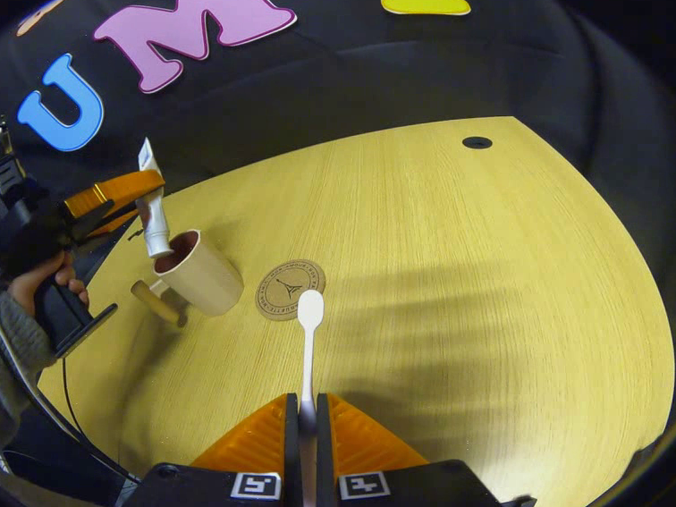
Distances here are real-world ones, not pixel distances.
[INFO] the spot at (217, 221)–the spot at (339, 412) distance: 50.3 centimeters
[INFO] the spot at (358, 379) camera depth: 22.0 centimeters
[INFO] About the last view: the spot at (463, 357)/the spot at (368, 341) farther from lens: the spot at (368, 341)
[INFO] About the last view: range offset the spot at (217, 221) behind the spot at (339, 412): 41.4 centimeters
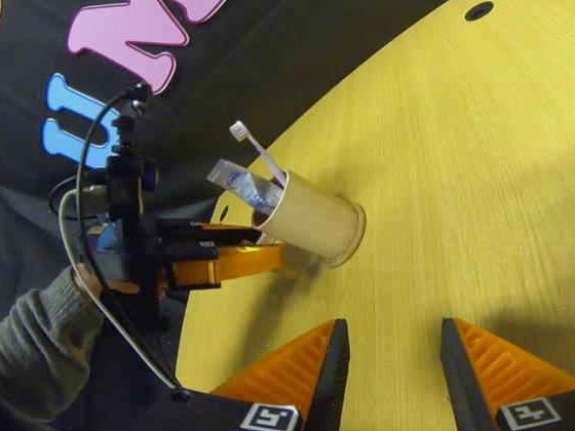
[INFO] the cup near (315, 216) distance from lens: 33.9 centimeters
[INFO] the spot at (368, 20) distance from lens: 50.3 centimeters
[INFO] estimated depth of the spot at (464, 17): 35.6 centimeters
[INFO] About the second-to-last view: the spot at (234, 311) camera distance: 33.2 centimeters
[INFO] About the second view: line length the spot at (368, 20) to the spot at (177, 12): 37.5 centimeters
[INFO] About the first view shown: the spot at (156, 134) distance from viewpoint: 54.2 centimeters
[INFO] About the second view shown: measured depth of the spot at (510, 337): 15.7 centimeters
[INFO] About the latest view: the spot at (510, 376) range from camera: 8.0 centimeters
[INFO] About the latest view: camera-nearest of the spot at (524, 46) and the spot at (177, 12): the spot at (524, 46)
